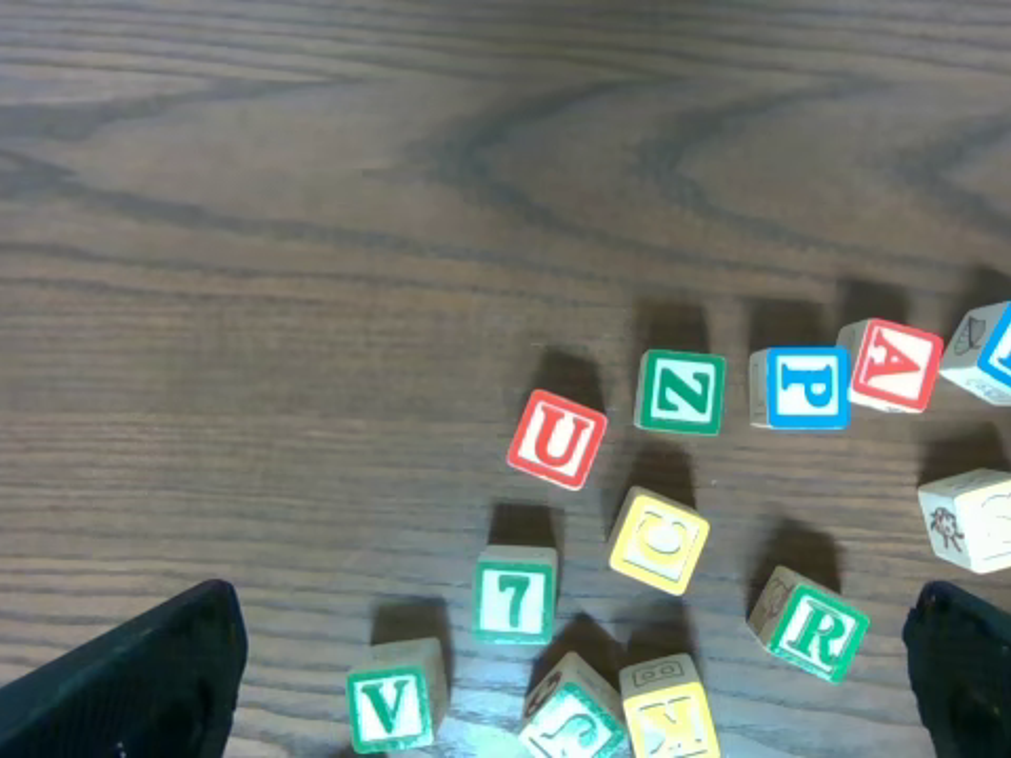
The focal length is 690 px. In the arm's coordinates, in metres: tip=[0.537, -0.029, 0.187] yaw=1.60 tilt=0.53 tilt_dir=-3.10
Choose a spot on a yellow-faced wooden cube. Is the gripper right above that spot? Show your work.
Yellow-faced wooden cube: pixel (660, 529)
Spot straight below the gripper: (569, 494)
Gap right in the image ≈ 0.034 m
Gap up in the image ≈ -0.010 m
Image right, in the arm's axes = (cos(yaw), sin(yaw)) = (cos(1.60), sin(1.60)) = (-0.029, 1.000)
Image up, in the arm's axes = (-sin(yaw), cos(yaw)) = (-1.000, -0.029)
Move = gap right × image right + gap up × image up = 0.034 × (-0.029, 1.000) + (-0.010) × (-1.000, -0.029) = (0.009, 0.034) m
Target = tip + move = (0.537, -0.029) + (0.009, 0.034) = (0.546, 0.005) m
Length of the move = √(0.009² + 0.034²) = 0.035 m
Lined up (within 0.02 m)? 0.035 ≥ 0.02, so no
